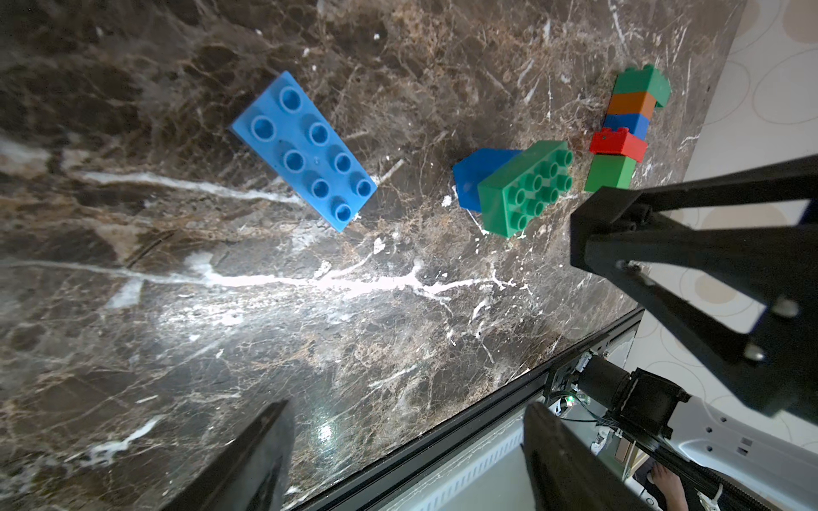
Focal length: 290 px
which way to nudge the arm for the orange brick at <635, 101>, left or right I'd say right.
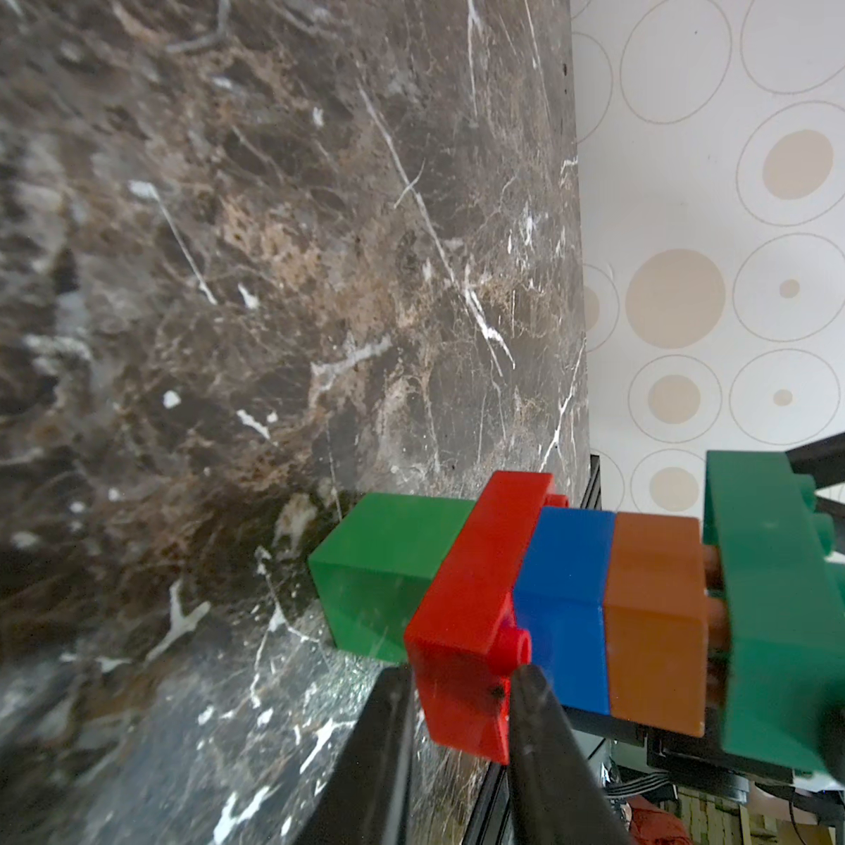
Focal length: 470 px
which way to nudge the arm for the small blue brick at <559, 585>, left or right I'd say right.
